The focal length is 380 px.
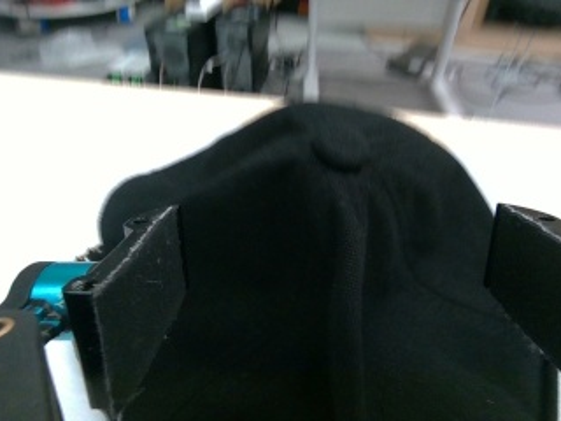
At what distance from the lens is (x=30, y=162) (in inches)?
10.99

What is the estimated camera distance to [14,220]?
9.30 inches

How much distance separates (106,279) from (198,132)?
26.0 cm

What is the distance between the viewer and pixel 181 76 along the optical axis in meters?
1.51

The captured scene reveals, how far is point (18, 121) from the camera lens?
0.32 metres

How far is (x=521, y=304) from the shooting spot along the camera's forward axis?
8.8cm

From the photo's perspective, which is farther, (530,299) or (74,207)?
(74,207)

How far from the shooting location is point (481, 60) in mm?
2166

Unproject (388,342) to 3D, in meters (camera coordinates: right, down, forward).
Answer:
(0.035, 0.043, 0.122)

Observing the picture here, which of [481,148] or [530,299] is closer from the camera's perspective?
[530,299]

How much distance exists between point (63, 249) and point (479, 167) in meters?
0.29

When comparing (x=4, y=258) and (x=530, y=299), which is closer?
(x=530, y=299)

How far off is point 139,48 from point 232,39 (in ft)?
3.10

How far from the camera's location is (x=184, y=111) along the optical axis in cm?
33.7

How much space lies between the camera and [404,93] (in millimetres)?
1848

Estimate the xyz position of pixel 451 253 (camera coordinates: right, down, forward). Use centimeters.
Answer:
(6.5, 1.6, 14.2)

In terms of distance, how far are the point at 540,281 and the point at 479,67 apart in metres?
2.43
